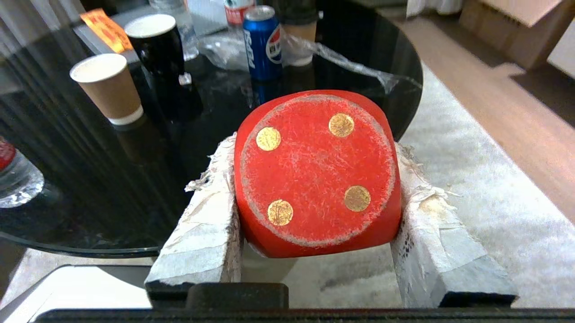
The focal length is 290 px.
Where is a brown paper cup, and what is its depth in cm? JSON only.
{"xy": [100, 73], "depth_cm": 42.9}
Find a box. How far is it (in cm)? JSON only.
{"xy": [522, 26], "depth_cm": 125.7}
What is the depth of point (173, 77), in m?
0.56
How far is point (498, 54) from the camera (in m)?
1.37
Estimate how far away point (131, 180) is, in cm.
41.0
